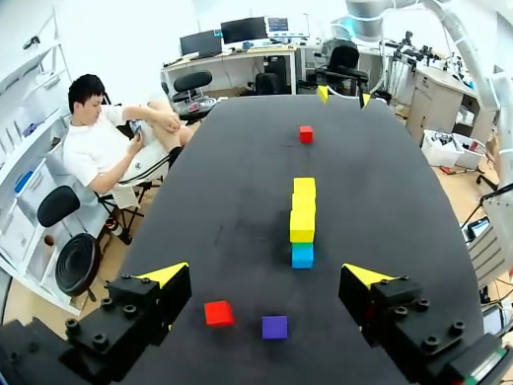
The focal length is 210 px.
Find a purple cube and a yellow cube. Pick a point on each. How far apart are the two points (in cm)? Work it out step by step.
Purple cube: at (275, 325), depth ≈ 21.8 cm
Yellow cube: at (301, 220), depth ≈ 25.4 cm
Gap in the image plane ≈ 13.3 cm
Depth gap = 25.4 - 21.8 = 3.6 cm
Distance = √(gap in the image plane² + depth gap²) = √(13.3² + 3.6²) = 13.8 cm
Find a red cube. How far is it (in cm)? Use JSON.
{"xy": [218, 312], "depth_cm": 23.5}
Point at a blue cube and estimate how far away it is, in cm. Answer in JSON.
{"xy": [301, 250], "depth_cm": 28.4}
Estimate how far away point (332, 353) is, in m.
0.20
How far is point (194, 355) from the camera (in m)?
0.21
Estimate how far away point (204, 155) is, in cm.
52.8
